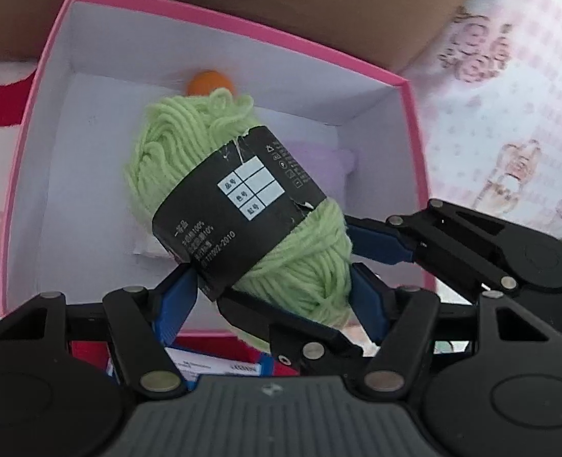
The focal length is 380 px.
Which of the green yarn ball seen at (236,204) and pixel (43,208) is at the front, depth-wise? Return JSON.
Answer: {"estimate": "green yarn ball seen at (236,204)"}
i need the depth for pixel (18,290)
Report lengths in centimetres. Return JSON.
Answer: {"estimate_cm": 16.6}
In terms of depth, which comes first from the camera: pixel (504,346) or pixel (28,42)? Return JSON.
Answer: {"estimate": "pixel (504,346)"}
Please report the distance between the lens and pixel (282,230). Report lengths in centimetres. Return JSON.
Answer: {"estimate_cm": 12.5}
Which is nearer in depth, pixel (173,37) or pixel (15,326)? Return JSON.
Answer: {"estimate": "pixel (15,326)"}
